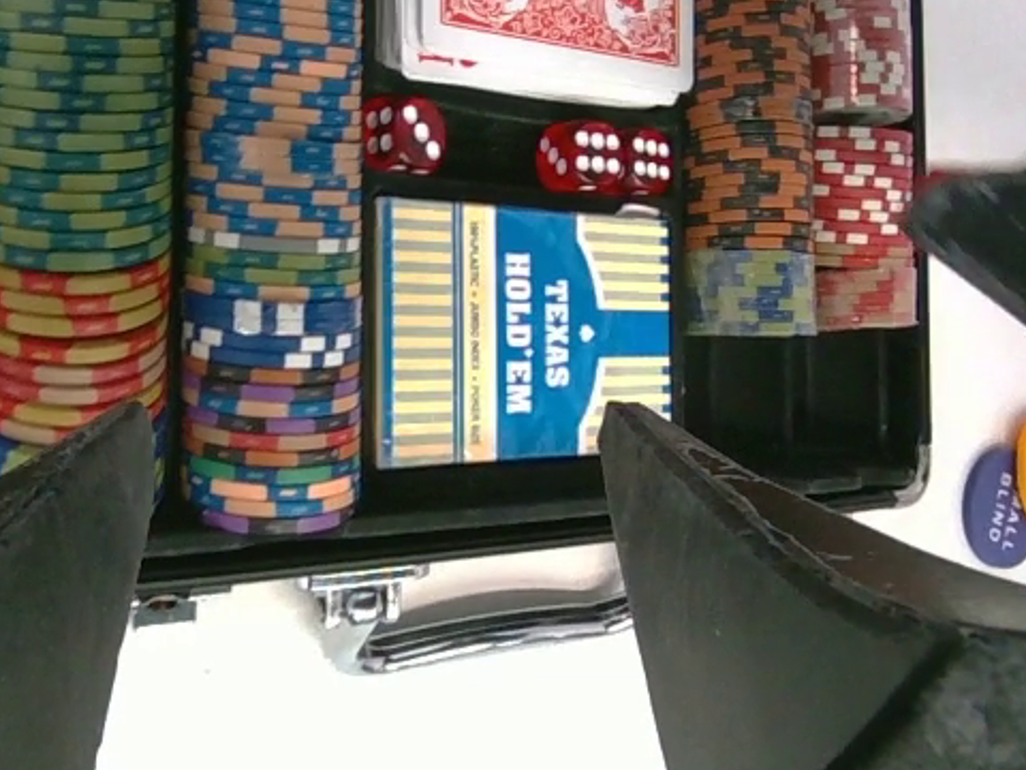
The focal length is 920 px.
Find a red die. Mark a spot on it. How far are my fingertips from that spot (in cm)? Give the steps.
Where the fingertips would meet: pixel (378, 425), depth ≈ 14.9 cm
Red die: pixel (580, 157), depth ≈ 24.6 cm
Forward = object depth − fingertip depth = 24.6 − 14.9 = 9.7 cm
Right of the fingertips ≈ 5.3 cm
Down from the fingertips ≈ -6.0 cm
Total distance = √(forward² + right² + down²) = √(9.7² + 5.3² + (-6.0)²) = 12.6 cm
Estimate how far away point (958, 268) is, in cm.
17.2
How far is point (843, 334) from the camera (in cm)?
30.4
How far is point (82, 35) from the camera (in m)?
0.174
